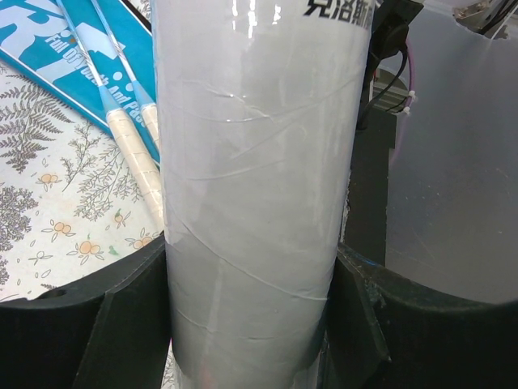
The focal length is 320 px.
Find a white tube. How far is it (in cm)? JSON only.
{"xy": [261, 76], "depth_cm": 6.9}
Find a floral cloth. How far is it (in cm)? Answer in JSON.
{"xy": [74, 215], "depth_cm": 33.3}
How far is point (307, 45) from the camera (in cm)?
6.9
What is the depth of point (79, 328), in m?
0.059
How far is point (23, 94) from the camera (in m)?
0.385
